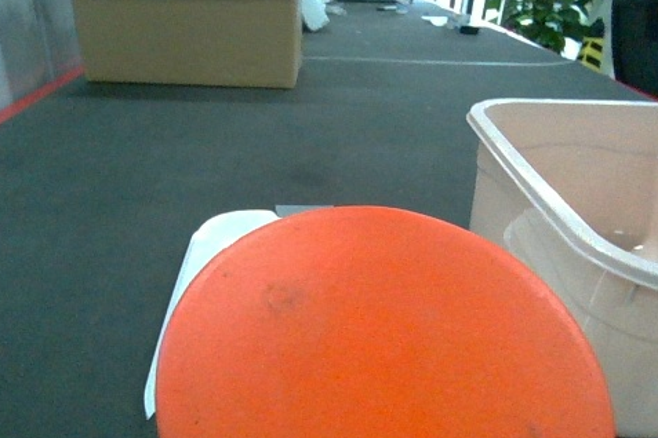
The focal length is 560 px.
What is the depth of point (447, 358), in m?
0.062
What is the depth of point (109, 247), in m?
0.584
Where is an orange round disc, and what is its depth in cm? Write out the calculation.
Position in the image: (385, 409)
Edges: (157, 397), (607, 397)
Apparent span = 607 - 157 = 450 px
Real span ≈ 5.1 cm
Distance from the camera = focal length * real span / apparent span = 560 * 5.1 / 450 = 6.3 cm
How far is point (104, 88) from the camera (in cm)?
115.2
